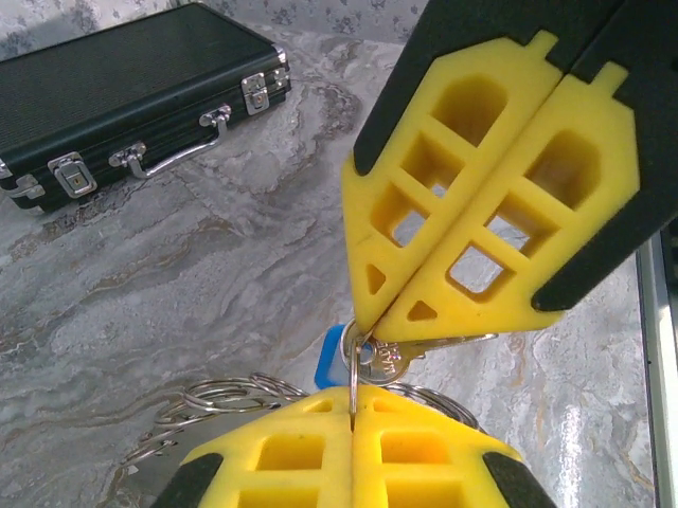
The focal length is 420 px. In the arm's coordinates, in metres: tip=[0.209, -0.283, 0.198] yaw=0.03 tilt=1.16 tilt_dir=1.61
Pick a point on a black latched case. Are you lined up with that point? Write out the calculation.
Black latched case: pixel (125, 100)
Going straight down, the gripper lands: below the image
Offset right in the image ≈ -0.210 m
Offset up in the image ≈ 0.326 m
Image right, in the arm's axes = (cos(yaw), sin(yaw)) = (cos(0.03), sin(0.03)) = (1.000, 0.030)
Image up, in the arm's axes = (-sin(yaw), cos(yaw)) = (-0.030, 1.000)
Move = offset right * image right + offset up * image up = -0.210 * (1.000, 0.030) + 0.326 * (-0.030, 1.000) = (-0.220, 0.320) m
New position = tip + move = (0.209, -0.283) + (-0.220, 0.320) = (-0.011, 0.037) m
Length of the move = sqrt((-0.220)^2 + 0.320^2) = 0.388 m
Lined up (within 0.02 m)? 0.388 >= 0.02, so no
